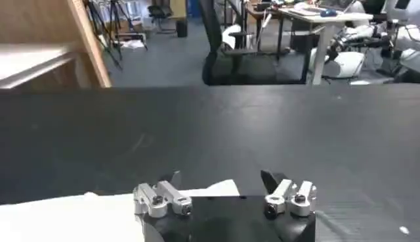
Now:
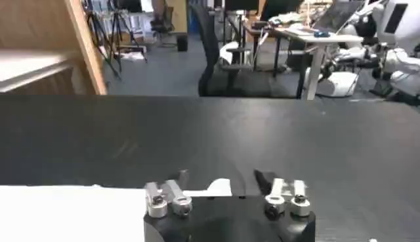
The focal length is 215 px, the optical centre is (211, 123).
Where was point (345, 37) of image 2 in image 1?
[353, 15]
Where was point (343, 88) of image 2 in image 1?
[349, 68]
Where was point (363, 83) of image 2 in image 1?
[369, 62]
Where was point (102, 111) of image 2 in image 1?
[112, 104]
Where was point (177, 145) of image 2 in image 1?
[193, 136]
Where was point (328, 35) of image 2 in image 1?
[335, 14]
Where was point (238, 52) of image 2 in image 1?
[241, 36]
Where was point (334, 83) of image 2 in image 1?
[340, 64]
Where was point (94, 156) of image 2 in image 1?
[112, 151]
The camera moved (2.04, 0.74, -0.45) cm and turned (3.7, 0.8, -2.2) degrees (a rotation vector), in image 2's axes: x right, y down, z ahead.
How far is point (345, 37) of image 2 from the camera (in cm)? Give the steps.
Match in image 1: (353, 15)
Lens distortion: small
Corrected for the turn = (353, 15) rotated by (-3.7, -0.8, 2.2) degrees = (348, 38)
Parallax in x = 348 - 345 = 3 px, too small to triangulate
Depth by eye: about 136.7 cm
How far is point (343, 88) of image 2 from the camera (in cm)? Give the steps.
Match in image 1: (349, 68)
Lens distortion: small
Corrected for the turn = (349, 68) rotated by (-3.7, -0.8, 2.2) degrees = (345, 88)
Parallax in x = 345 - 343 = 2 px, too small to triangulate
Depth by eye: about 248.6 cm
